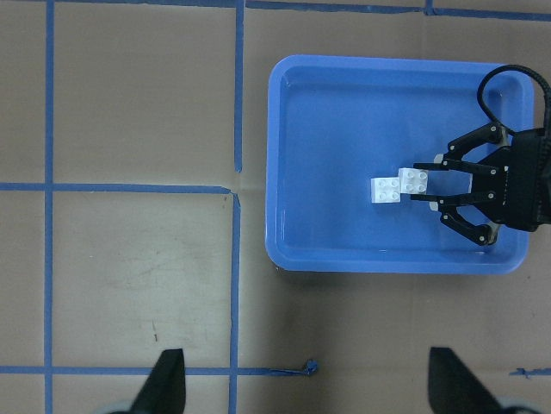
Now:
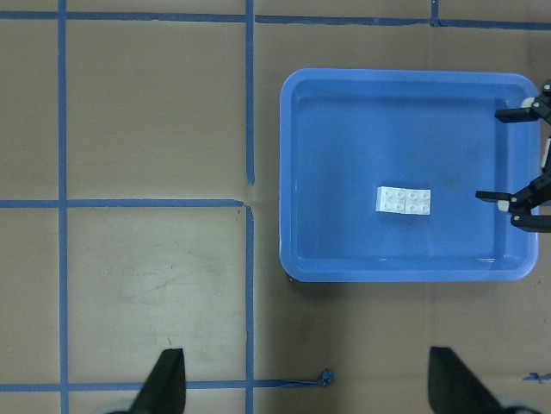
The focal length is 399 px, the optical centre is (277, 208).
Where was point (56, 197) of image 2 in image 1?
[42, 181]
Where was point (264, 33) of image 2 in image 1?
[254, 18]
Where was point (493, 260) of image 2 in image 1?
[483, 254]
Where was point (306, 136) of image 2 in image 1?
[296, 124]
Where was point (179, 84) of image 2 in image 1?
[168, 68]
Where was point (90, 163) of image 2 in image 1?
[77, 147]
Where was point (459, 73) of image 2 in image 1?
[452, 62]
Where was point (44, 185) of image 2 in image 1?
[30, 168]
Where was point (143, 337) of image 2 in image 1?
[128, 323]
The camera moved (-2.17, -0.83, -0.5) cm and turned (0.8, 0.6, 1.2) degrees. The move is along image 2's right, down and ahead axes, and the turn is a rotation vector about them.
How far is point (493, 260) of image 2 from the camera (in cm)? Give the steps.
In image 1: (483, 254)
Lens distortion: small
Corrected for the turn = (483, 254) rotated by (-0.8, -0.6, -1.2) degrees = (479, 255)
Disparity in x = 479 - 493 = -14 px
Pixels from centre = 479 - 277 = 202 px
Depth = (focal length * move right - pixels from centre * move ahead) / disparity = (399 * (-2.17) - 202 * (-0.5)) / (-14) = (-865.83 - (-101)) / (-14) = -764.83 / (-14) = 54.6 cm
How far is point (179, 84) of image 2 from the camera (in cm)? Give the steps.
In image 1: (168, 68)
Lens distortion: small
Corrected for the turn = (168, 68) rotated by (-0.8, -0.6, -1.2) degrees = (161, 76)
Disparity in x = 161 - 179 = -18 px
Pixels from centre = 161 - 277 = -116 px
Depth = (focal length * move right - pixels from centre * move ahead) / disparity = (399 * (-2.17) - (-116) * (-0.5)) / (-18) = (-865.83 - 58) / (-18) = -923.83 / (-18) = 51.3 cm
